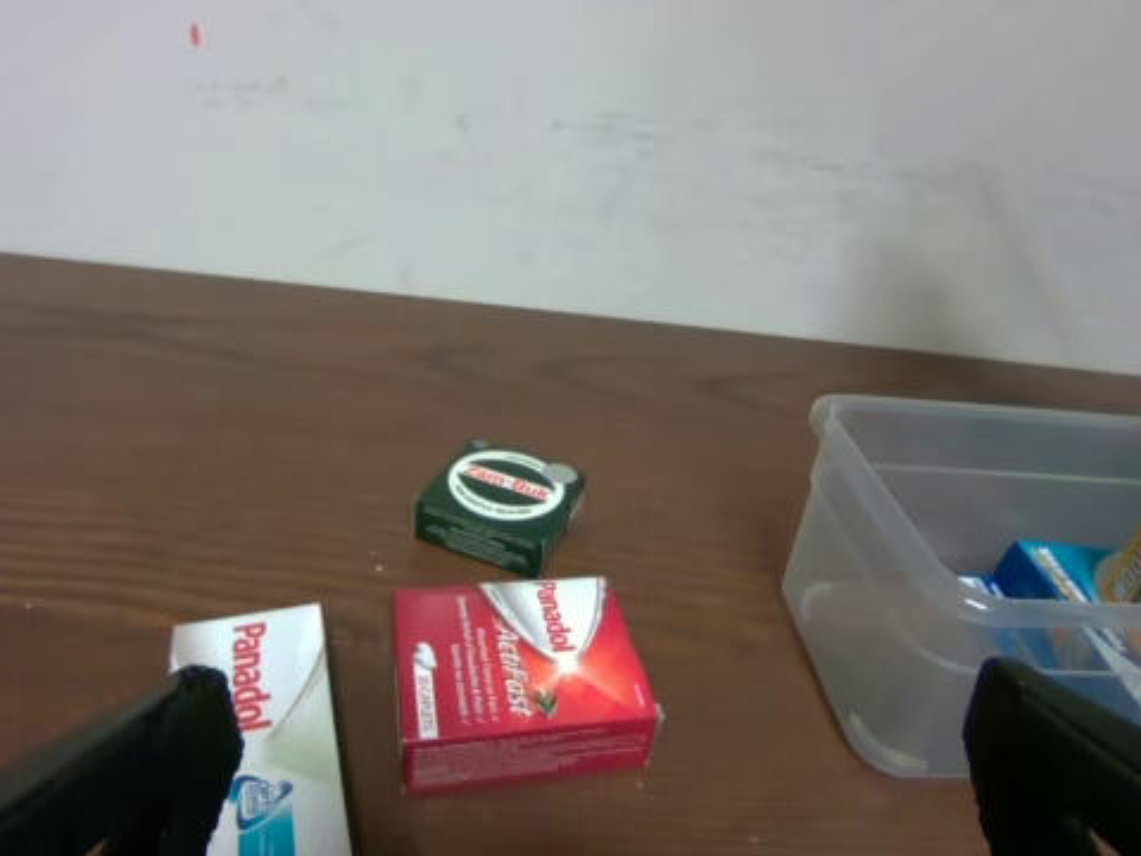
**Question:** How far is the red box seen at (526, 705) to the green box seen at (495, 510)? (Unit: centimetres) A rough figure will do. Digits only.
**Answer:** 11

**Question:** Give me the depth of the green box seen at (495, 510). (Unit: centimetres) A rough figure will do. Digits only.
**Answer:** 36

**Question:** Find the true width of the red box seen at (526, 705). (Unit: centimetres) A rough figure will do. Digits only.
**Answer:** 9

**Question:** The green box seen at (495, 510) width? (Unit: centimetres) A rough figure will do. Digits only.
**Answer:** 7

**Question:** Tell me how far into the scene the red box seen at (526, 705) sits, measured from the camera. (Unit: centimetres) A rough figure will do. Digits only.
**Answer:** 26

